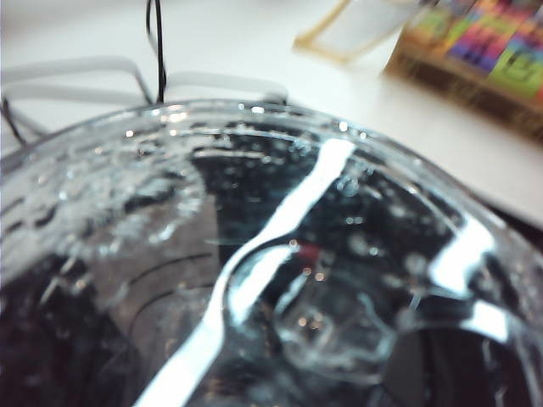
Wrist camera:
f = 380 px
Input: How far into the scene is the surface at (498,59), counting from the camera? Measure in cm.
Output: 44cm
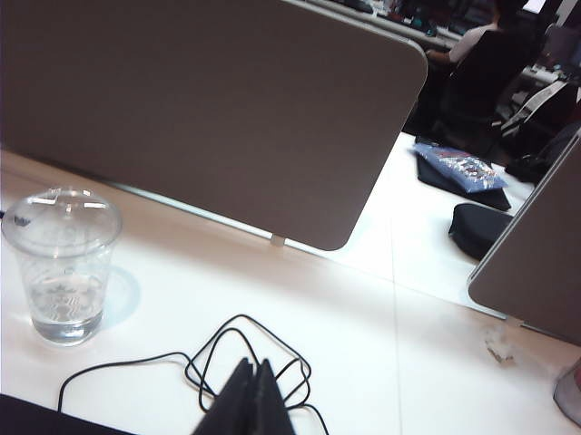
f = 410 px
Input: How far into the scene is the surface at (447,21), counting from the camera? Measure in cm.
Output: 342cm
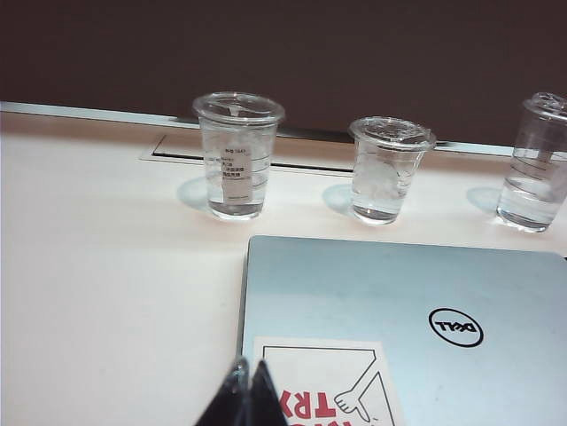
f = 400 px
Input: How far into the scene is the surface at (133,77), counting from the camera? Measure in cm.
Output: 66cm
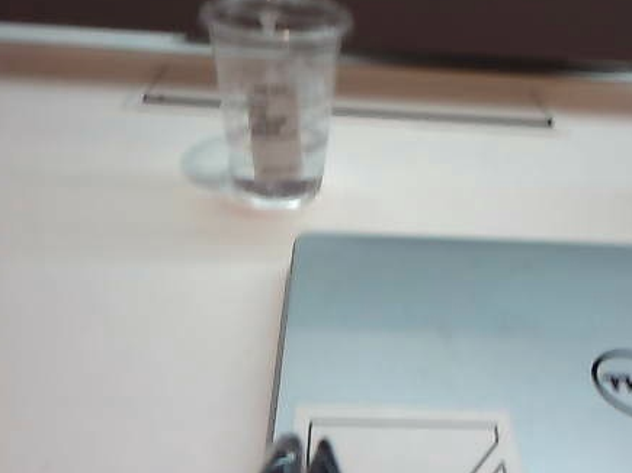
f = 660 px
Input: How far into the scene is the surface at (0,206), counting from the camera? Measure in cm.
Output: 44cm
